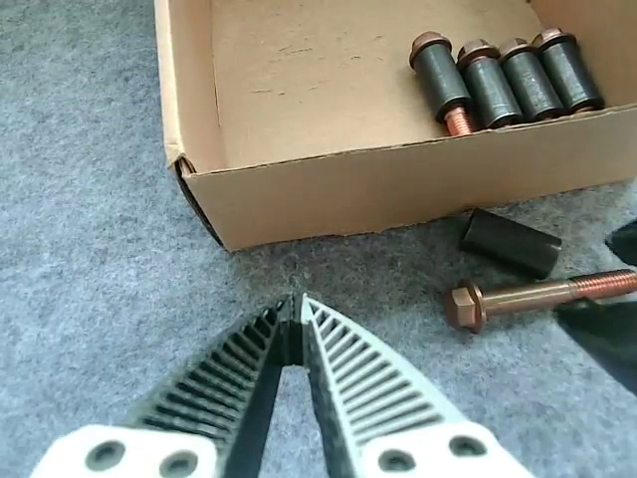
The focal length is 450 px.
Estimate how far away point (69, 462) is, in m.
0.066
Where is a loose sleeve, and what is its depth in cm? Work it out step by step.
Pixel: (511, 241)
Opposite edges: (503, 265), (519, 223)
Apparent span = sqrt((519 - 503)^2 + (265 - 223)^2) = 45 px
Physical span: about 1.7 cm
Depth = focal length * physical span / apparent span = 450 * 1.7 / 45 = 17.0 cm
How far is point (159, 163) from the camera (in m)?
0.207
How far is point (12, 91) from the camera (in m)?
0.232
